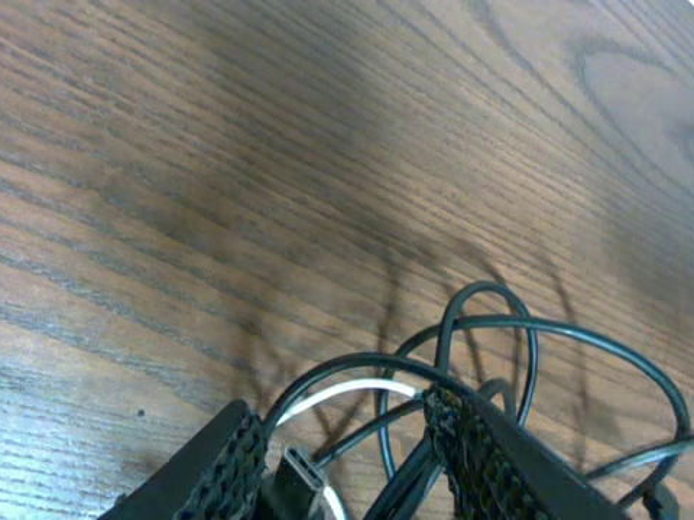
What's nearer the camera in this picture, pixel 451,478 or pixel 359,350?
pixel 451,478
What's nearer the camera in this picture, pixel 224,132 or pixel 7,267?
pixel 7,267
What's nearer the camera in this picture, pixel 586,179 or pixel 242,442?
pixel 242,442
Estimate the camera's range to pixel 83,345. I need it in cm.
16.1 cm
